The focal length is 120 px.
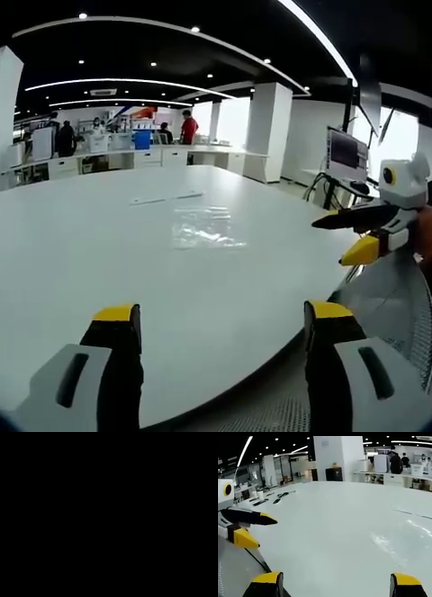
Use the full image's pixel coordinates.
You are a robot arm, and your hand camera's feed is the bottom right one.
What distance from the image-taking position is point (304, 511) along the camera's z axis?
692 mm

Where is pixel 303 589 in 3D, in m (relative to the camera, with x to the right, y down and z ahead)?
(-0.052, 0.162, 0.241)

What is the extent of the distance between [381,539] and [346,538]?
116 millimetres

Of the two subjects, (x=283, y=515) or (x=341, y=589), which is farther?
(x=283, y=515)

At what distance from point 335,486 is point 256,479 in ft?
21.369

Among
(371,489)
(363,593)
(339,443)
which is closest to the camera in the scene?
(363,593)

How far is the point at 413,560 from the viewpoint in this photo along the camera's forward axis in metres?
0.250

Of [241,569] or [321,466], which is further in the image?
[321,466]

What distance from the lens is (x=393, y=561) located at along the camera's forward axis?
0.269 meters

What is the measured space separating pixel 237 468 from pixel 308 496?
6804 mm

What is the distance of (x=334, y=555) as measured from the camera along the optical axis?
335mm

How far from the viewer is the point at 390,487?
99.4cm

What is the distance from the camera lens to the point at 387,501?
0.675m

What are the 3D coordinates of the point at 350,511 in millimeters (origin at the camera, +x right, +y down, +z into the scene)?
(127, -23, 597)

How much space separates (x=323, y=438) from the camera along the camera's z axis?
9.757 ft

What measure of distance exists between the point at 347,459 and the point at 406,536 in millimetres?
2961

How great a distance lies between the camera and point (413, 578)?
7.4cm
